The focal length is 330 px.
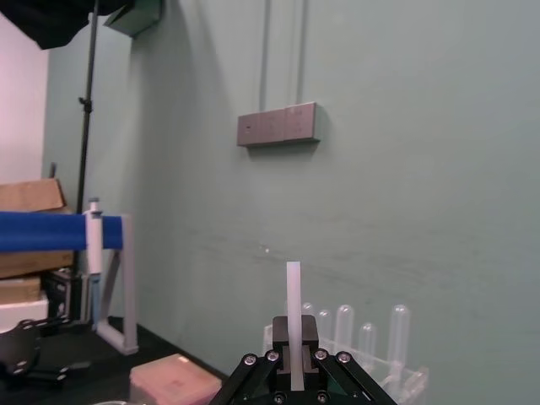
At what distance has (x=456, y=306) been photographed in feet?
1.986

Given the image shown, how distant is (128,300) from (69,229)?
183 millimetres

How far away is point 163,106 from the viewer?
128.8 cm

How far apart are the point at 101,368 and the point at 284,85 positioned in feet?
2.525

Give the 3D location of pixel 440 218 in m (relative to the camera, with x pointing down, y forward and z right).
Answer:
(0.021, 0.632, 0.318)

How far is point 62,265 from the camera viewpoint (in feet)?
5.512

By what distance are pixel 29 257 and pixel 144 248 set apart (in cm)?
70.1

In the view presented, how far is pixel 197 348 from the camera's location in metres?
1.086

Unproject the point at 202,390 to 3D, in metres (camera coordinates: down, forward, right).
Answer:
(0.257, 0.465, -0.099)

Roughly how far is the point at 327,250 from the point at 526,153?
42.3cm

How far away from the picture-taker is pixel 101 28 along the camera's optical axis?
171.0 centimetres

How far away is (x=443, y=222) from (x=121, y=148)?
1.372m

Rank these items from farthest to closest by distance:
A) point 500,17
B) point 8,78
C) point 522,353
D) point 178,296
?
point 8,78
point 178,296
point 500,17
point 522,353

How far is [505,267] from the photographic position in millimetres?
561

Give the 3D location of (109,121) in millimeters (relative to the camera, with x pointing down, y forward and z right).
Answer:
(-420, 1594, -792)

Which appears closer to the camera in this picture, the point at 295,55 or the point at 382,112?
the point at 382,112

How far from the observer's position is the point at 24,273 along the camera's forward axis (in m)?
1.566

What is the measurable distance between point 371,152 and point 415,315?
0.348m

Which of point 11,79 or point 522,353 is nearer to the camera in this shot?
point 522,353

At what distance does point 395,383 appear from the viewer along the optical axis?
0.273 m

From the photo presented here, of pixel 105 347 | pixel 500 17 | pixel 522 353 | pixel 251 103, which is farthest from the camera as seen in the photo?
pixel 251 103

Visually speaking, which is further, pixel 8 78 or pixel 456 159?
pixel 8 78

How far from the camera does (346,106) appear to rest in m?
0.773
